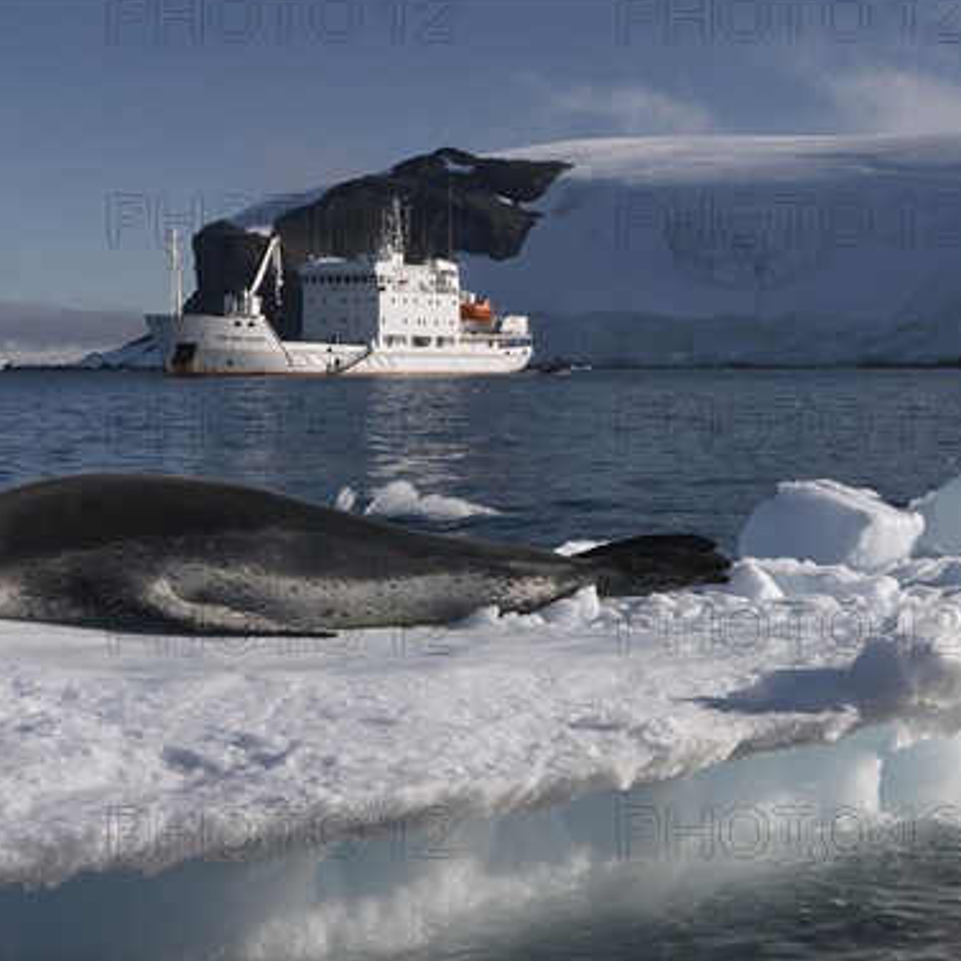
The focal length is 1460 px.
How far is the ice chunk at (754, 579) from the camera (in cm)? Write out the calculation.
Endpoints: (727, 579), (784, 594)
Physical size ≈ 27.9 cm
Apparent size = √((784 - 727)² + (594 - 579)²) = 59 px
Depth = focal length · physical size / apparent size = 1460 · 27.9 / 59 = 690.4 cm
